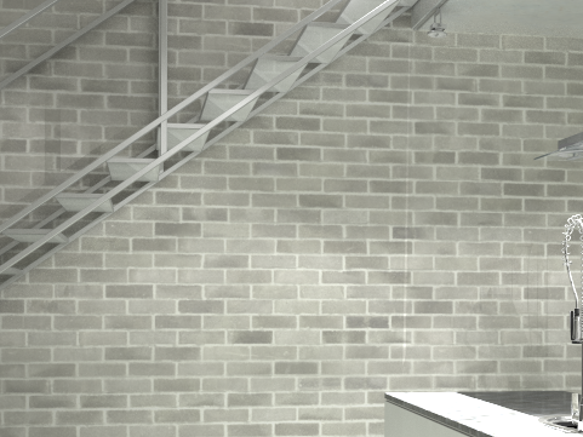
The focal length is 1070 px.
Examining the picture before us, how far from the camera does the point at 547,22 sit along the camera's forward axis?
20.2 feet

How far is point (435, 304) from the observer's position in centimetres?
624

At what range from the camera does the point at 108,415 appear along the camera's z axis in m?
5.94

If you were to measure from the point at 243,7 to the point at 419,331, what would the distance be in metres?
2.11

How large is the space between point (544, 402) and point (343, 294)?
182cm

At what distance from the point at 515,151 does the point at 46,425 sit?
312cm

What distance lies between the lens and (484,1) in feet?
18.9

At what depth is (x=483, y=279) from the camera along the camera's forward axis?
6.30 m

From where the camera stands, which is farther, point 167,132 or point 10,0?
point 10,0

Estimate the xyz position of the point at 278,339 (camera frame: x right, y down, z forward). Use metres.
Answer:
(-0.08, 0.69, 6.11)

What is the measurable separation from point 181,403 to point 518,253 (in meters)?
2.16

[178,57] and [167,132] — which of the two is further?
[178,57]

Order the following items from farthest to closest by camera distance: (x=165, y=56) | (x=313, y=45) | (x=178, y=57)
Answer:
(x=178, y=57) → (x=313, y=45) → (x=165, y=56)

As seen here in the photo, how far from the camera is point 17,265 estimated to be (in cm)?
594

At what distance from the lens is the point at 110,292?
6.00 metres

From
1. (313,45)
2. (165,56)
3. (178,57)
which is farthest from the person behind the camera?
(178,57)

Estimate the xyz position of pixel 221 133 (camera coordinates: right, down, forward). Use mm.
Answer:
(-390, -469, 6074)

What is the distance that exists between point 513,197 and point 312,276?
1.30 metres

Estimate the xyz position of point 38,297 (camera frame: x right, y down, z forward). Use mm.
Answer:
(-1389, 436, 5941)

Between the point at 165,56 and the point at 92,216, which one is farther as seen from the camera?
the point at 92,216

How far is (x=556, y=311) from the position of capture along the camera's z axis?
6.34 metres

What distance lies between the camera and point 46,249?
5.97 metres

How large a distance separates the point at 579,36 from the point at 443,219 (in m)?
1.39
